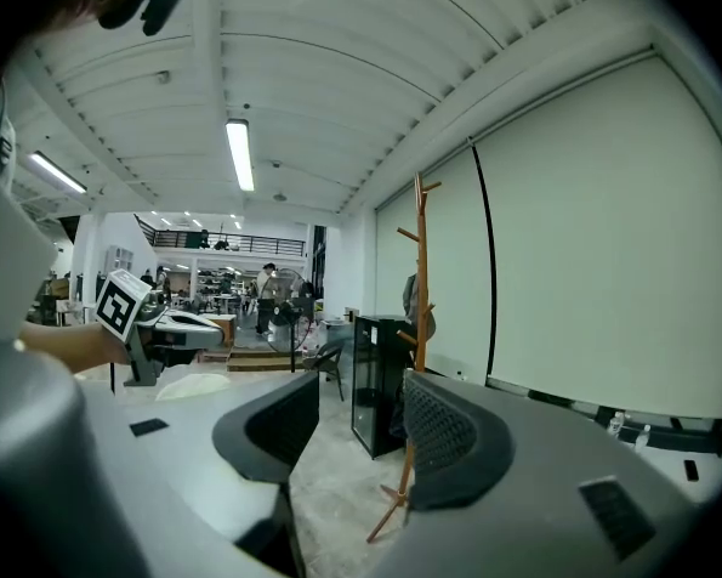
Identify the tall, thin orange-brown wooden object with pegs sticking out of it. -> It is a coat rack.
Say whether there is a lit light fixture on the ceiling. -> Yes, there is a lit light fixture on the ceiling.
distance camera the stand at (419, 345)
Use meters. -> 0.64 m.
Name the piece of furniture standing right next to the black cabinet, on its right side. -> A wooden coat rack.
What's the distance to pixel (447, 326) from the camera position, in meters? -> 1.54 m.
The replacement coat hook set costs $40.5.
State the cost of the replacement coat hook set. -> The replacement coat hook set costs $40.5.
